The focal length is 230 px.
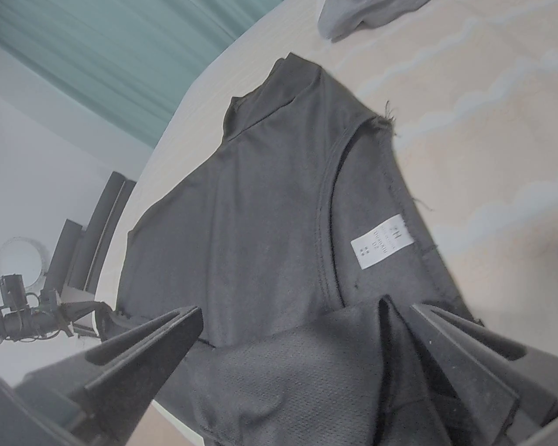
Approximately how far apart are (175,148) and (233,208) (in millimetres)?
504

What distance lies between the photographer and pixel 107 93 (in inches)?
67.29

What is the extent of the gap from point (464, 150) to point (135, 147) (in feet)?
9.54

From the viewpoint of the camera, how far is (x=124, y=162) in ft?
7.08

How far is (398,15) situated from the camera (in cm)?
17.4

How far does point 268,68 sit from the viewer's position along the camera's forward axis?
374mm

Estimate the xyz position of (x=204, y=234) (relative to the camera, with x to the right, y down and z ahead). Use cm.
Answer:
(-8.7, 1.5, 26.3)

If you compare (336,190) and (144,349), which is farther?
(336,190)

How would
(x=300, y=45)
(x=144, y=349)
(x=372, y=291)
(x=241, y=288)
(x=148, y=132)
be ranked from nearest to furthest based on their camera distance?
(x=144, y=349), (x=372, y=291), (x=241, y=288), (x=300, y=45), (x=148, y=132)

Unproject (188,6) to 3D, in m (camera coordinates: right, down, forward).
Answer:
(-0.637, -1.388, 1.037)

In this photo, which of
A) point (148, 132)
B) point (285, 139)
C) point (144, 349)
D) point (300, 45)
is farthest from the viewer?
point (148, 132)

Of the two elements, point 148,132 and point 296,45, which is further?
point 148,132

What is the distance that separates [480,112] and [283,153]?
0.545 ft

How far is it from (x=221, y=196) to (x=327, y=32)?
257 mm

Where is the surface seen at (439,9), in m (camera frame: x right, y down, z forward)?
(0.167, -0.224, 0.138)

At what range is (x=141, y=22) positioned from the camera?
1.12 m

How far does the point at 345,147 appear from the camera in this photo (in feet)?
0.49

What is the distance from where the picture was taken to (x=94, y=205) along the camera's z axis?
1879mm

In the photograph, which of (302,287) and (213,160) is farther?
(213,160)

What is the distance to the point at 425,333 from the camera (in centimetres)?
7.5

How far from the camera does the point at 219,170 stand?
0.30 m

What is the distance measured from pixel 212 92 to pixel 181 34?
120.3 cm

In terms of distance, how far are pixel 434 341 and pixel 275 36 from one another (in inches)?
26.02
